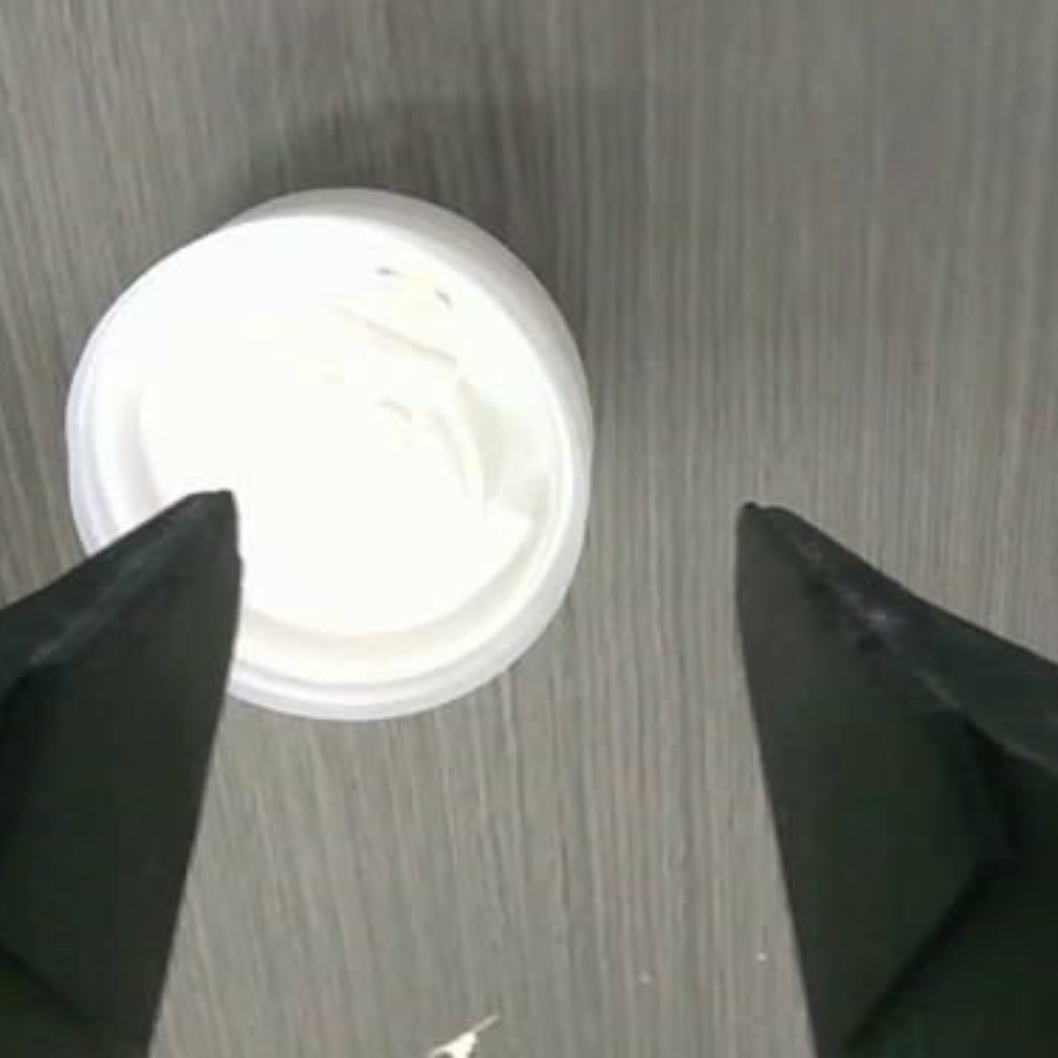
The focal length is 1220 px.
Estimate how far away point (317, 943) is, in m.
0.308
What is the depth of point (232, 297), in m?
0.207
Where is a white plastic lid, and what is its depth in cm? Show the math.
Position in the image: (331, 371)
Edge pixels: (161, 262), (534, 636)
Size in the image = sqrt((534 - 161)^2 + (636 - 262)^2) = 528 px
Real size: about 9.2 cm
Distance = focal length * real size / size in the image = 1220 * 9.2 / 528 = 21.3 cm
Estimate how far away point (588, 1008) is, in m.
0.313
